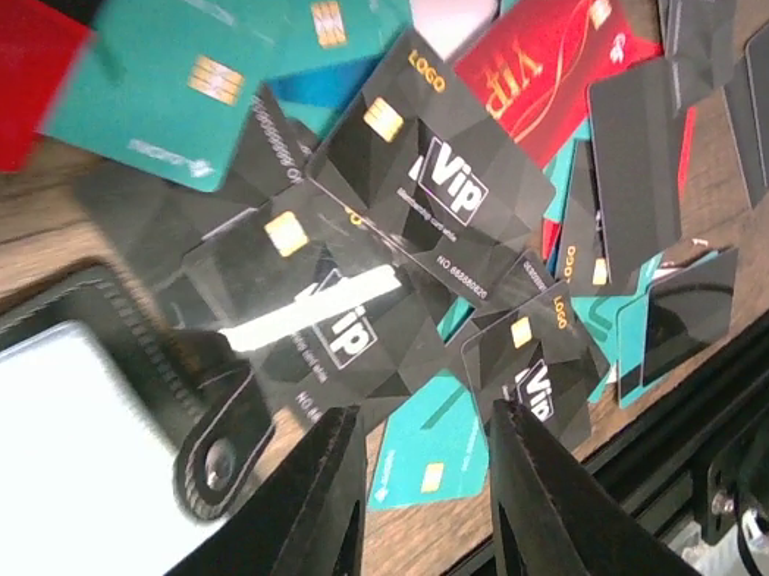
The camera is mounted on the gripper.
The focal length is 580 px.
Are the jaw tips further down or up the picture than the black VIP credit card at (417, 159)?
Down
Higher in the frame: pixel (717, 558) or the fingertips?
The fingertips
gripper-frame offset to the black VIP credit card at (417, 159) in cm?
0.3cm left, 1.6cm up, 10.0cm forward
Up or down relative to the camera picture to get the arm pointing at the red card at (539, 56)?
Up
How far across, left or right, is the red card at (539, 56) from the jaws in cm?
3.9cm right
